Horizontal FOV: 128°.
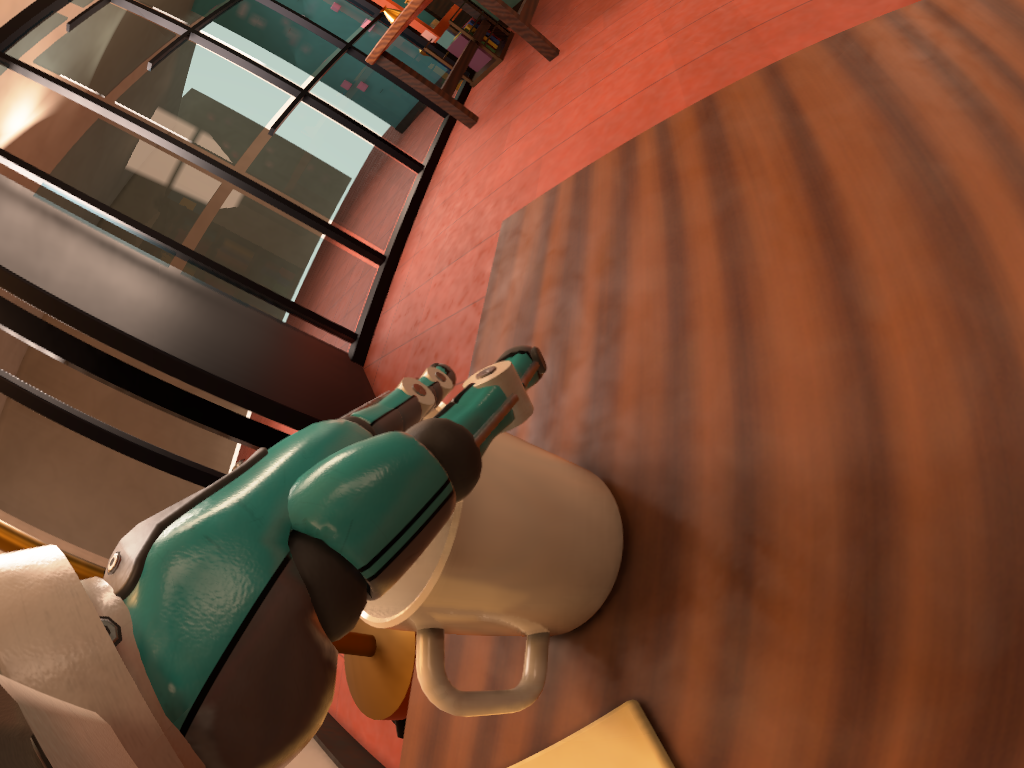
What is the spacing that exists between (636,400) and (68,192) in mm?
2384

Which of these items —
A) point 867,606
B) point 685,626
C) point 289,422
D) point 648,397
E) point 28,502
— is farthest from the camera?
point 28,502

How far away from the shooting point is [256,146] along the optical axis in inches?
242.49

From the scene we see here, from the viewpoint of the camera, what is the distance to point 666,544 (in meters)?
0.190

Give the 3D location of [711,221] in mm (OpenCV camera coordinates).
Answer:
(118, -96, 242)

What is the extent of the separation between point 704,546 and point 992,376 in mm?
141

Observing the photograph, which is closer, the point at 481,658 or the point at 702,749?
the point at 702,749

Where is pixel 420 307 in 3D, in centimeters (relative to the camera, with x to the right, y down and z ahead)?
(-37.5, -31.4, 183.4)

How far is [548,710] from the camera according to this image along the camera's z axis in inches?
7.56

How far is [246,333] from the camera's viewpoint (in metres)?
1.513

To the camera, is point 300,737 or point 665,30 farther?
point 665,30

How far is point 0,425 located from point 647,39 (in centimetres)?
711.0

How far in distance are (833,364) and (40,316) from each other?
697.9 centimetres

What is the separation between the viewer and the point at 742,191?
231mm

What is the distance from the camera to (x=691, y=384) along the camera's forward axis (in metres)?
0.215

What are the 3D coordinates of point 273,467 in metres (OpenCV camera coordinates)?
(-0.035, 0.012, 0.061)

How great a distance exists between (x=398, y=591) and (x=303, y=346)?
6.012 feet

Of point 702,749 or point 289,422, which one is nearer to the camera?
point 702,749

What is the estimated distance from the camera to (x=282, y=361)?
150.2 centimetres

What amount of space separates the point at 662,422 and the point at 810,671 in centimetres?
13.7

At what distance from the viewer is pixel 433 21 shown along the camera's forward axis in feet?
9.732

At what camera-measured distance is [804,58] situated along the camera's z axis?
0.219 meters

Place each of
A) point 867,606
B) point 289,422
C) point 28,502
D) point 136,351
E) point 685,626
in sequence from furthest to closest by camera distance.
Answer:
point 28,502
point 289,422
point 136,351
point 685,626
point 867,606
